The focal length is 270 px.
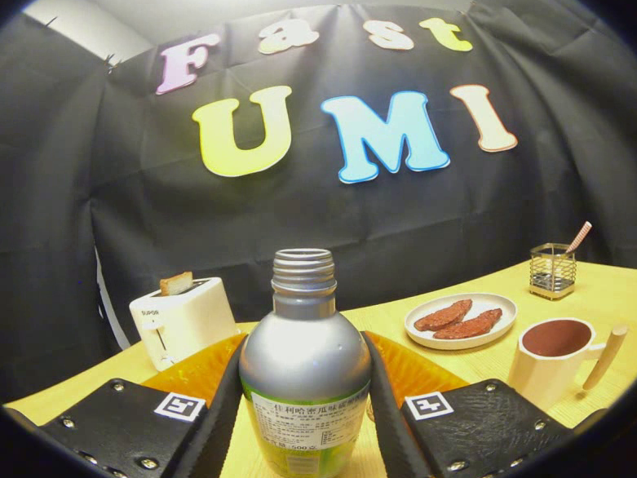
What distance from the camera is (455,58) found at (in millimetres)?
649

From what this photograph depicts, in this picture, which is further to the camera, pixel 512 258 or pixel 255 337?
pixel 512 258

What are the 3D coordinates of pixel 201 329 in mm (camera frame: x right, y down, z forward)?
(-181, 165, 370)

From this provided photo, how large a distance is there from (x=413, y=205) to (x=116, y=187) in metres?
0.902

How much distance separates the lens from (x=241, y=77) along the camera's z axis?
2.169ft

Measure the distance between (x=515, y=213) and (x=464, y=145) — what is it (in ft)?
0.937

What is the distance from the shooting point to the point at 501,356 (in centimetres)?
26.2

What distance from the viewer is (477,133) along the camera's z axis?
65.4 centimetres

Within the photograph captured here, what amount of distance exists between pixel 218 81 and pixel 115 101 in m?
0.469

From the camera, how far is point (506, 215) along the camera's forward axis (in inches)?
25.82

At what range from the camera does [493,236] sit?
0.657m

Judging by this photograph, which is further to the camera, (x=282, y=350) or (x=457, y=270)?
(x=457, y=270)

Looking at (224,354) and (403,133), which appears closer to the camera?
(224,354)

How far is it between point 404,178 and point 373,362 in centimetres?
63.1

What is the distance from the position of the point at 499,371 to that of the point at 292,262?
317mm

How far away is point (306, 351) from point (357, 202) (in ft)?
1.942

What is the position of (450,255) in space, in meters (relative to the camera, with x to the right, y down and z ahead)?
(0.355, 0.054, 0.659)

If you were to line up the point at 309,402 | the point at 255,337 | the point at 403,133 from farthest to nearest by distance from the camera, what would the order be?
the point at 403,133 > the point at 255,337 > the point at 309,402

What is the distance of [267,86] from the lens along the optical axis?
2.166 feet

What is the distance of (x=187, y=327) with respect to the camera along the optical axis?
34.5 centimetres

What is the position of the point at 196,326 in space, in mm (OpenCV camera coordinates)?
(-184, 155, 358)

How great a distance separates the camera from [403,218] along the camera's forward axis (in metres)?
0.659

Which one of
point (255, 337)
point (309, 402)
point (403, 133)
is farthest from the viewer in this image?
point (403, 133)
